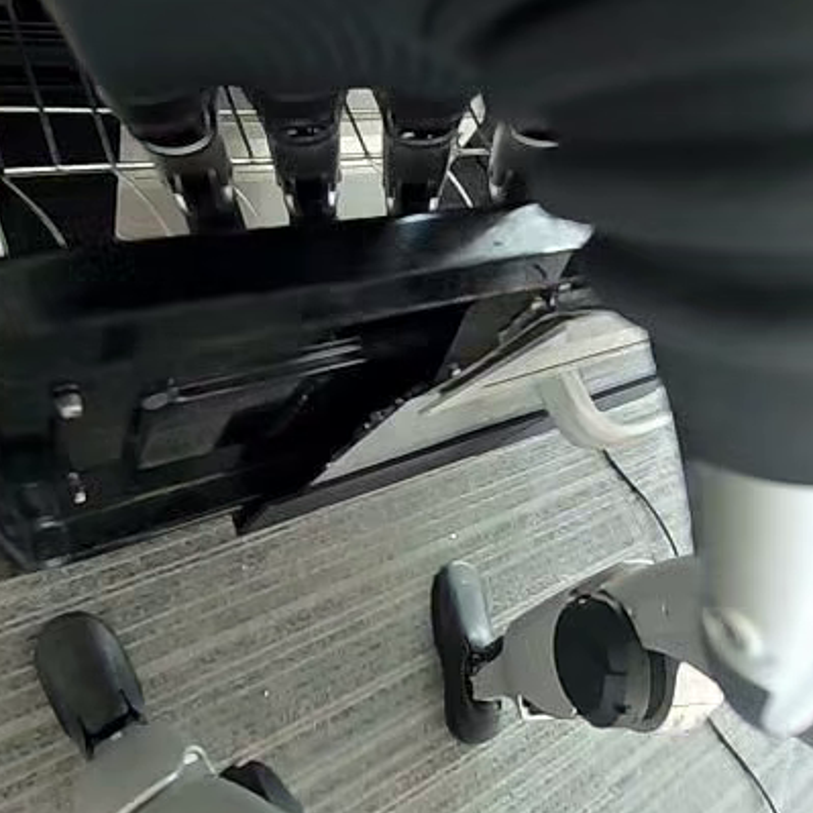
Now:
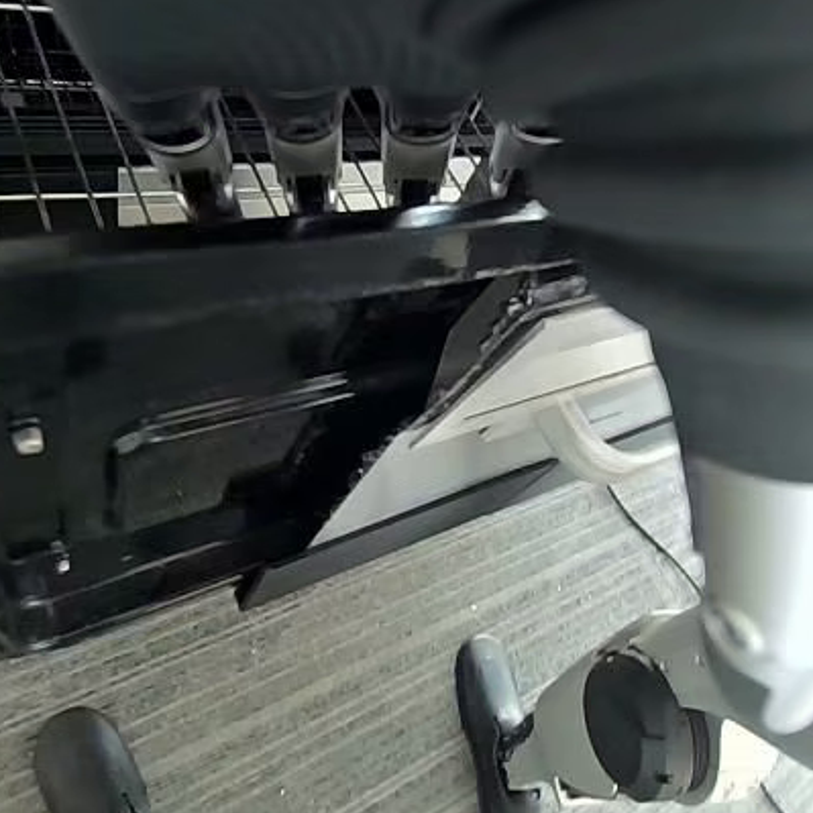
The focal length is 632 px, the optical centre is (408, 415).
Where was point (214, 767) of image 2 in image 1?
[204, 669]
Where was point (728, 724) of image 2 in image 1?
[686, 666]
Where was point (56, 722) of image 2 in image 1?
[55, 624]
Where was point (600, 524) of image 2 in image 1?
[579, 463]
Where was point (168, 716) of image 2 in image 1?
[161, 622]
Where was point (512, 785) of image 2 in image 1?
[477, 696]
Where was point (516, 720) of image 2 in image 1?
[485, 640]
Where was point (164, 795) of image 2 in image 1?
[157, 692]
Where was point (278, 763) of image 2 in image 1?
[263, 667]
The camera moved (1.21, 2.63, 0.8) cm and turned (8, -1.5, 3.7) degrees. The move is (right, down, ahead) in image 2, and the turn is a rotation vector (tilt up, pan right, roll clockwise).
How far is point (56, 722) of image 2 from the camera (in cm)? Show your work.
Same point in image 1: (55, 624)
Lens distortion: small
With the camera's turn undone = (55, 624) rotated by (-8, 1.5, -3.7) degrees = (73, 747)
Parallax in y = 747 - 722 = 25 px
Pixels from centre = 747 - 415 = 332 px
Depth = (focal length * move down - pixels from centre * move ahead) / parallax = (632 * 2.63 - 332 * 0.8) / 25 = (1662.16 - 265.6) / 25 = 1396.56 / 25 = 55.9 cm
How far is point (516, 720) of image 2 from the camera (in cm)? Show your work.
Same point in image 1: (485, 640)
Lens distortion: small
With the camera's turn undone = (485, 640) rotated by (-8, 1.5, -3.7) degrees = (526, 740)
Parallax in y = 740 - 720 = 20 px
Pixels from centre = 740 - 415 = 325 px
Depth = (focal length * move down - pixels from centre * move ahead) / parallax = (632 * 2.63 - 325 * 0.8) / 20 = (1662.16 - 260) / 20 = 1402.16 / 20 = 70.1 cm
